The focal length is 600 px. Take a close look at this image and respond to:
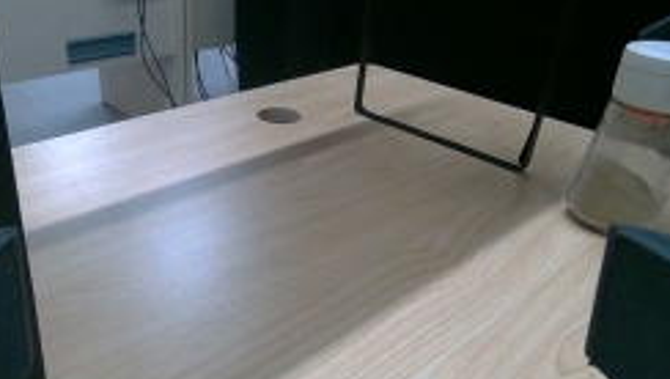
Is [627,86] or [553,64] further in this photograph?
[553,64]

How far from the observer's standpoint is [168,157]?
0.698 meters

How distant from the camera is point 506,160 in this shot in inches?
29.63

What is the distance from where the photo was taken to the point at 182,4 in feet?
6.378

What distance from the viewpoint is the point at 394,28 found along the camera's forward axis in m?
1.551

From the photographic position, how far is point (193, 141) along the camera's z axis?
0.745 metres

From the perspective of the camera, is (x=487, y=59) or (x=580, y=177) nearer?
(x=580, y=177)

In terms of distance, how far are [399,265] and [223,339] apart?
18.4 cm

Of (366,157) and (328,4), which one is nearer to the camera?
(366,157)

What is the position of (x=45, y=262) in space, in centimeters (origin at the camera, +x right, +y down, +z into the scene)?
(-24.7, 6.2, 47.6)

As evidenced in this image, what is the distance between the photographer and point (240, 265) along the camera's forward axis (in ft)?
1.673

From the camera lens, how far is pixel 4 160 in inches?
8.76

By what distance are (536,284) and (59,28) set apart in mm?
1644

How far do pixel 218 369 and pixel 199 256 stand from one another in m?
0.140

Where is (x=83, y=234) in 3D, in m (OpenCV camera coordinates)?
(-0.232, 0.042, 0.522)

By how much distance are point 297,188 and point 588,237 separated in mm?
289

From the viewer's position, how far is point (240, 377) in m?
0.390
